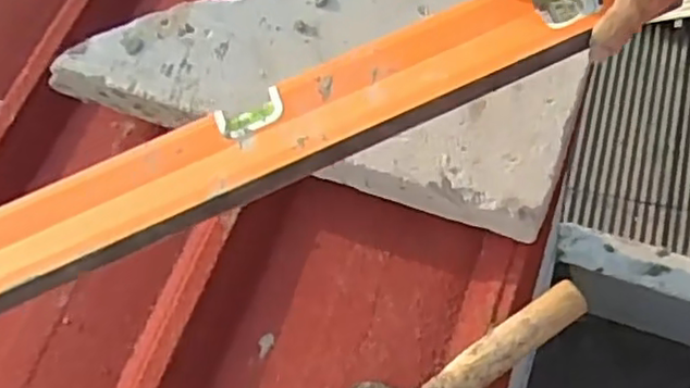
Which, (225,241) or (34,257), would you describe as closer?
(34,257)

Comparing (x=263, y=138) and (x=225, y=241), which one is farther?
(x=225, y=241)

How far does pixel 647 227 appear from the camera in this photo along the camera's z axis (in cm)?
111.1

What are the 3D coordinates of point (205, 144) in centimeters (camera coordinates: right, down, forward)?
(-8.6, -3.4, 47.8)

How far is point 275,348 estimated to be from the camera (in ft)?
2.084

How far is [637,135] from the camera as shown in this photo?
107.5 centimetres

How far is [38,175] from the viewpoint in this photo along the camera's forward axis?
78.0 centimetres

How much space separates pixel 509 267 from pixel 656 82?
0.587m

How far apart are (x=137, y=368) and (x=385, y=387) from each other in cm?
21.1

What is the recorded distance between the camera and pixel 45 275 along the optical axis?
482mm

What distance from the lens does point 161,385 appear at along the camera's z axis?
2.043 feet

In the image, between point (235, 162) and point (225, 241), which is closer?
point (235, 162)

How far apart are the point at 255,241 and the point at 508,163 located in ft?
0.768

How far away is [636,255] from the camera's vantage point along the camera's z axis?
1120 millimetres

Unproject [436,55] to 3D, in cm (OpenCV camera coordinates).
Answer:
(6.0, -9.0, 45.1)

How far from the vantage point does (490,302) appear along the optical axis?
59.1 cm

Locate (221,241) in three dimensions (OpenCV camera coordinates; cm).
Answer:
(-10.2, 3.9, 65.2)

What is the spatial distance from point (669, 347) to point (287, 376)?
92.4 cm

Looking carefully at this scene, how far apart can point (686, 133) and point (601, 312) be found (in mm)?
394

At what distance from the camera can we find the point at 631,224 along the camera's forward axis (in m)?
1.120
